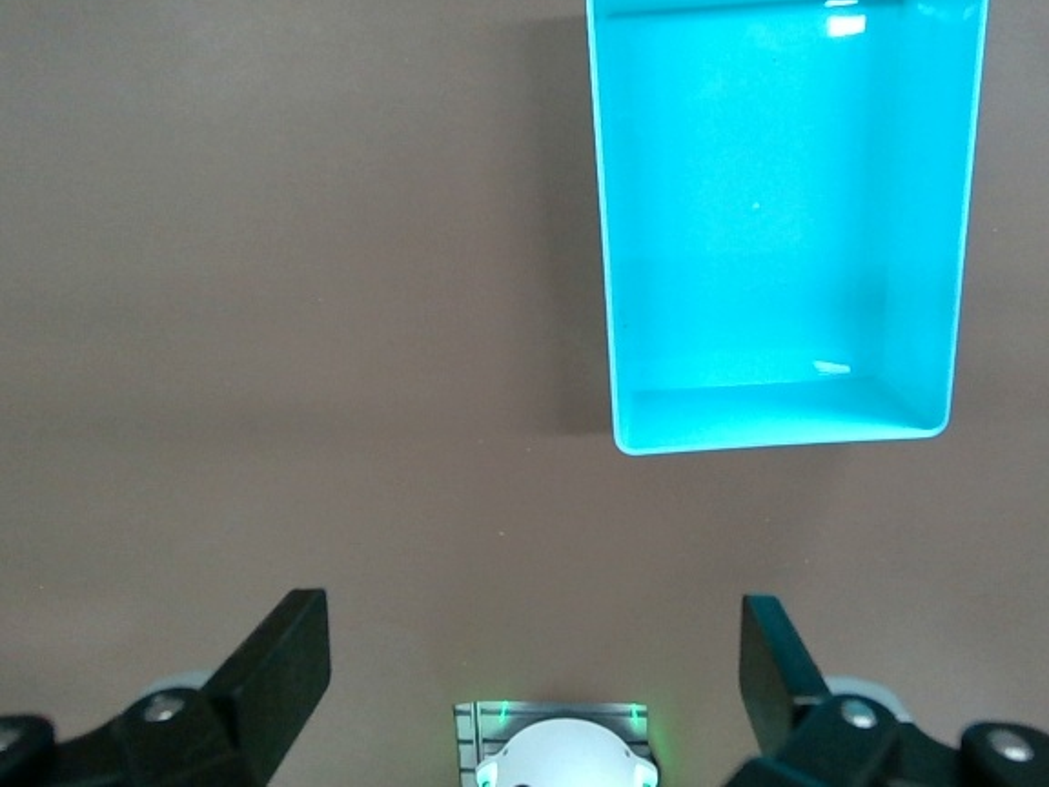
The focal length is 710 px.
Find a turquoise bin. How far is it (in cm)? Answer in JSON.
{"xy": [787, 99], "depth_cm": 53.3}
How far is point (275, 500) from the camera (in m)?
0.648
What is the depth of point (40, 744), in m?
0.102
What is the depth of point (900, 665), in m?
0.692
